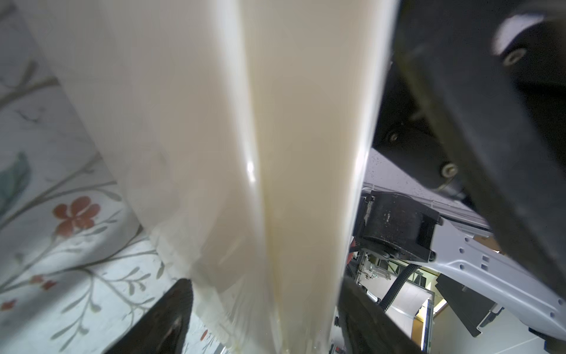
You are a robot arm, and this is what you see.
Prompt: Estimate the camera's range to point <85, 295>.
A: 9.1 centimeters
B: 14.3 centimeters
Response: A

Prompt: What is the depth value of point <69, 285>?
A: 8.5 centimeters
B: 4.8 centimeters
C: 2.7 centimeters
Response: A

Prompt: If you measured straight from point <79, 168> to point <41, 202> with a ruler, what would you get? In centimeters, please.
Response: 1.6 centimeters.

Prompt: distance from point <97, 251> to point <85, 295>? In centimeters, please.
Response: 1.9 centimeters.

